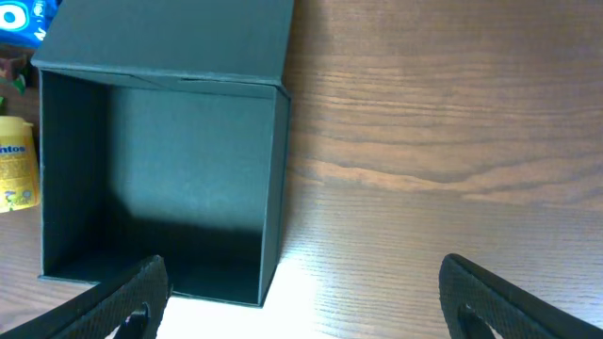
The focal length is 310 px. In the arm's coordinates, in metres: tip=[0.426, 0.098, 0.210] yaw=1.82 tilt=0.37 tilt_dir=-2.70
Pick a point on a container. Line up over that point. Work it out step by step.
Container: pixel (20, 182)
Going straight down, the gripper lands at: (316, 187)
Error right in the image ≈ -0.295 m
Error up in the image ≈ 0.005 m
Image right, in the arm's axes = (cos(yaw), sin(yaw)) = (cos(1.82), sin(1.82)) = (-0.247, 0.969)
Image up, in the arm's axes = (-sin(yaw), cos(yaw)) = (-0.969, -0.247)
Move = error right × image right + error up × image up = -0.295 × (-0.247, 0.969) + 0.005 × (-0.969, -0.247) = (0.068, -0.287) m
Goal = tip + move = (0.426, 0.098) + (0.068, -0.287) = (0.494, -0.189) m
Length of the move = √(0.068² + (-0.287)²) = 0.295 m
Lined up already (within 0.02 m)? 0.295 ≥ 0.02, so no
